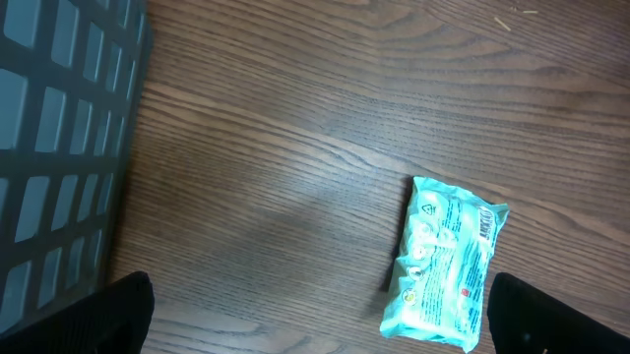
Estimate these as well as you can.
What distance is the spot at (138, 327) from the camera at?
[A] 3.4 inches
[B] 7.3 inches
[A] 3.4 inches

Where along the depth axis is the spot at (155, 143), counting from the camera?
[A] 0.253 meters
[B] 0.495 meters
[A] 0.253 meters

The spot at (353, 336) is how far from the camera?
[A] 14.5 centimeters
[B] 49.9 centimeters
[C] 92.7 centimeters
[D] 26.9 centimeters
[D] 26.9 centimeters

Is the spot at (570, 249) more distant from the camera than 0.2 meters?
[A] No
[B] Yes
[B] Yes

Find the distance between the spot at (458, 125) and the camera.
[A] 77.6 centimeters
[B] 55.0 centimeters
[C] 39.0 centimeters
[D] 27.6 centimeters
[D] 27.6 centimeters

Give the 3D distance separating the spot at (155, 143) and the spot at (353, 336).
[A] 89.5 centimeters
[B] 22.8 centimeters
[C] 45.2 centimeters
[B] 22.8 centimeters

